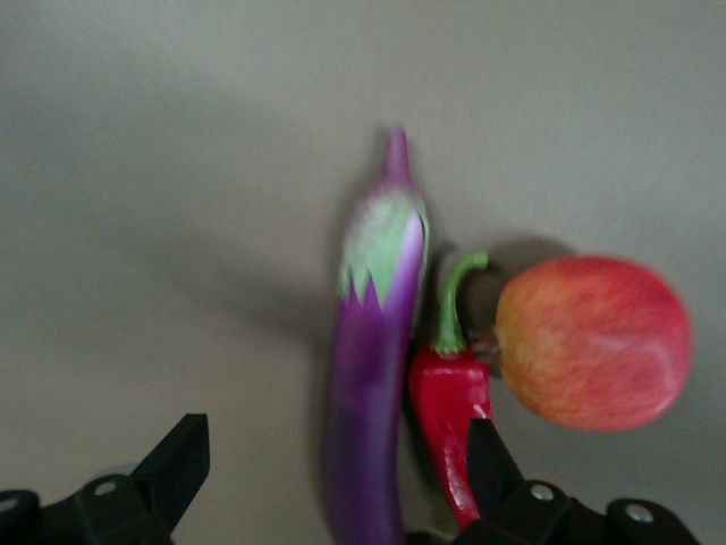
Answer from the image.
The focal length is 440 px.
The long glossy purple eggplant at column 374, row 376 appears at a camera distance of 8.1 inches.
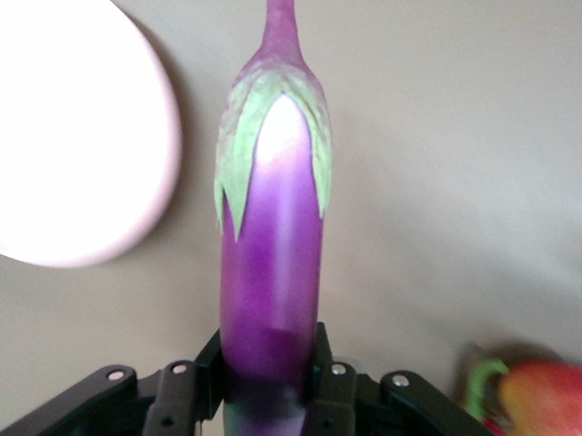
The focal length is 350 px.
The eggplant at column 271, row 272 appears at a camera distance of 4.3 inches.
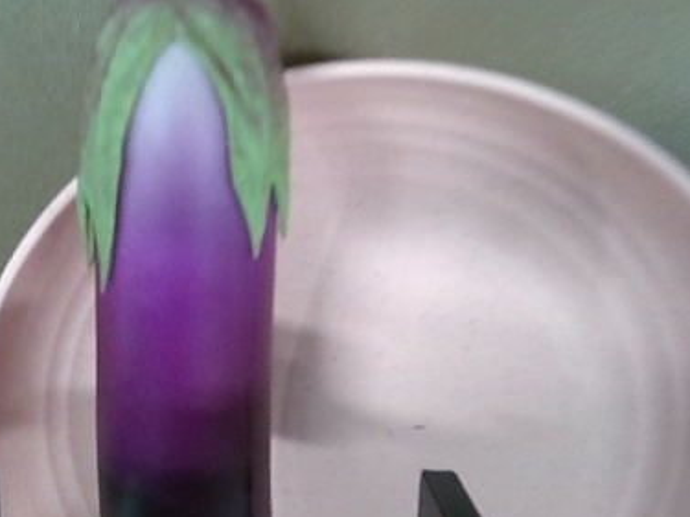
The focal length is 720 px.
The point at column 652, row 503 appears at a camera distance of 7.6 inches.
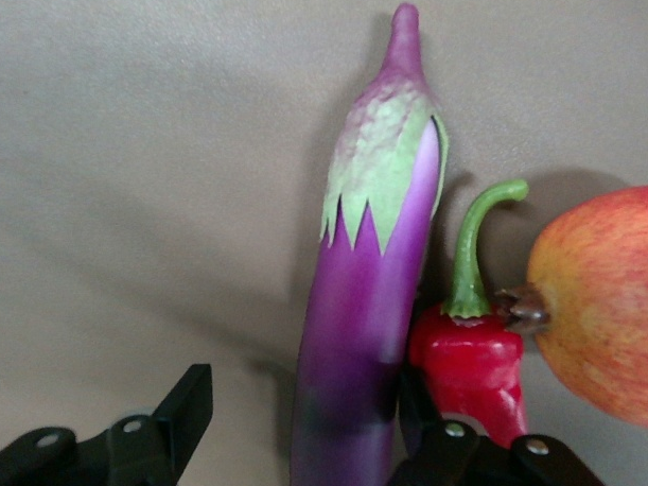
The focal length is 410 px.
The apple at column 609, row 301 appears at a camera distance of 4.2 inches.
